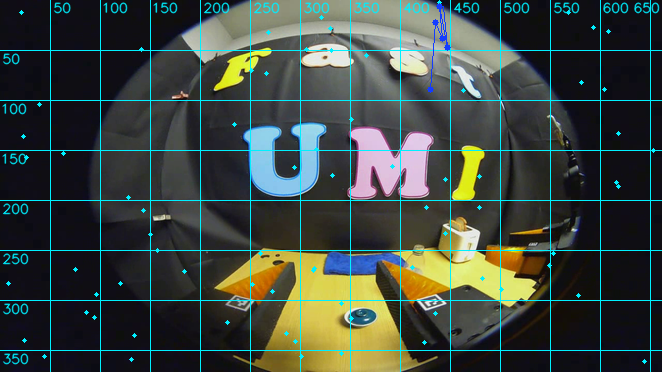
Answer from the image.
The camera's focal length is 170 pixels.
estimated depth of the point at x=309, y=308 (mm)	375
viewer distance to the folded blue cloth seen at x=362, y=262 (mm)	676
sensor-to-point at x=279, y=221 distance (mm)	720
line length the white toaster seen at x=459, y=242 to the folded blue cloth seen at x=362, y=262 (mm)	446
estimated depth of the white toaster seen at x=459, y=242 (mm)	534
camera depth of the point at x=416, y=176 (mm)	648
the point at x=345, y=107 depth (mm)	595
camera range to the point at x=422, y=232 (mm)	719
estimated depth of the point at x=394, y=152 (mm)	628
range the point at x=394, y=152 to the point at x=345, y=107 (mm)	286
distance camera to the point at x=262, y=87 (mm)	565
